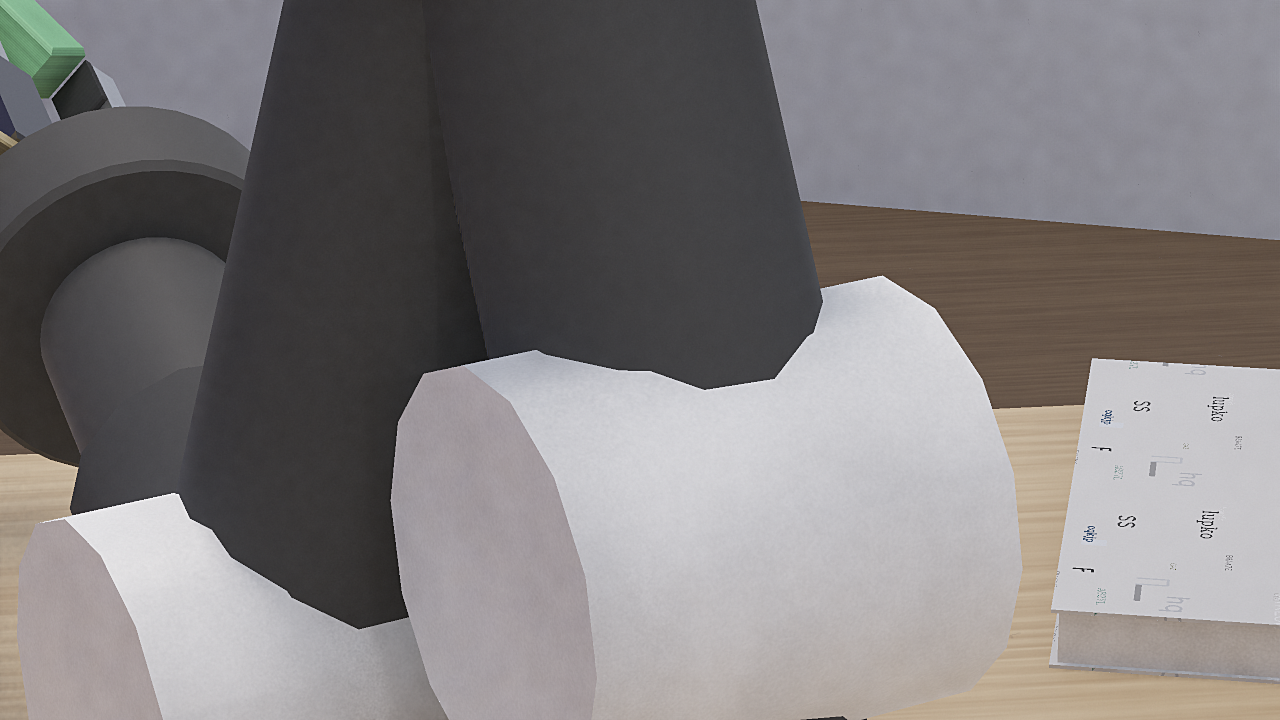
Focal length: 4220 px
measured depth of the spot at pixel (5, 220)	38 inches
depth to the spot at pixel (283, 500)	32 inches
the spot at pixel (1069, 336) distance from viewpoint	119 inches
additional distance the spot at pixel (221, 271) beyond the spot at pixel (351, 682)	5 inches
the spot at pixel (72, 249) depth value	38 inches
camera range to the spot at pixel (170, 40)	132 inches
